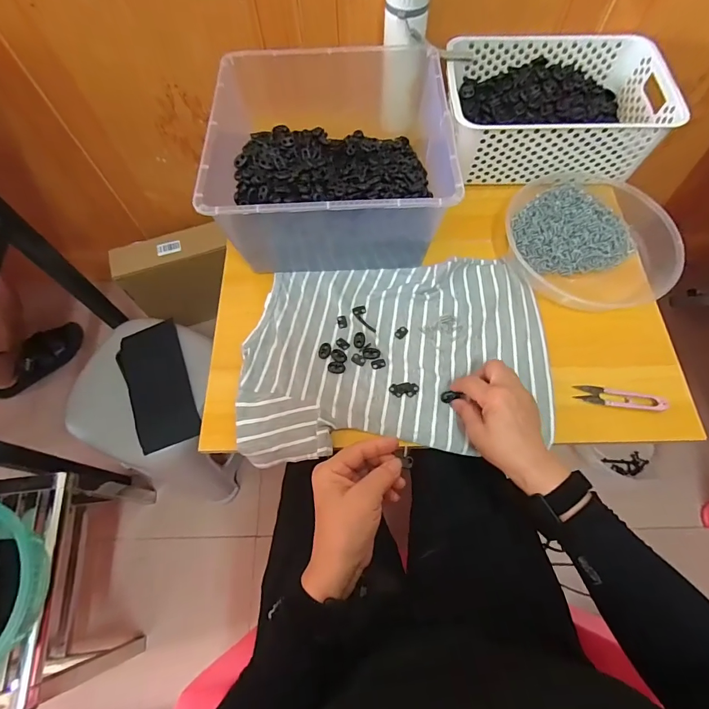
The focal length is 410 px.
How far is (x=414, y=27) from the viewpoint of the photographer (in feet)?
1.837

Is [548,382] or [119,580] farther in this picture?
[119,580]

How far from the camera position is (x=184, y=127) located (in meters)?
0.759

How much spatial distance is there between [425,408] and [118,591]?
0.847m

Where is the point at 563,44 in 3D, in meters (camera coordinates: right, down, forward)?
(0.326, -0.484, 0.636)

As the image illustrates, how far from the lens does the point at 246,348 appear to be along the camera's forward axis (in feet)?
1.742

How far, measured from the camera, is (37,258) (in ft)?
2.362

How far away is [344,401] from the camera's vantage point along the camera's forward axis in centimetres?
50.2

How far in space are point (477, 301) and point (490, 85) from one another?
38.4cm

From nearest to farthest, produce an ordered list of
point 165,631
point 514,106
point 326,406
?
point 326,406 < point 514,106 < point 165,631

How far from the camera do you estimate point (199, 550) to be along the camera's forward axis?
3.028ft

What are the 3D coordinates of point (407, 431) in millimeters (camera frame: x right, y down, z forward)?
(63, 92, 484)

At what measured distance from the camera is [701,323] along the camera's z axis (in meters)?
1.058

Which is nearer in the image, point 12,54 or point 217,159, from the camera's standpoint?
point 217,159

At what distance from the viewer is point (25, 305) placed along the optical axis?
3.540ft

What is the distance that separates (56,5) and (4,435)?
0.949 metres

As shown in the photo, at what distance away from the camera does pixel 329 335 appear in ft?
1.774

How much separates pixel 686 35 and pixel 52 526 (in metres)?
1.284

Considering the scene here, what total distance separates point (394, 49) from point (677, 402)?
0.619m

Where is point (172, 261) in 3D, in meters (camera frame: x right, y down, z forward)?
(-0.417, -0.213, 0.935)

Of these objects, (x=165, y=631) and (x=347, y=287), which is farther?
(x=165, y=631)

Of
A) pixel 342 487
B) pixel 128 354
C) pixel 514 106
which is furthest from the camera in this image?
pixel 128 354

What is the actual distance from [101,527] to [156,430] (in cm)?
38.9
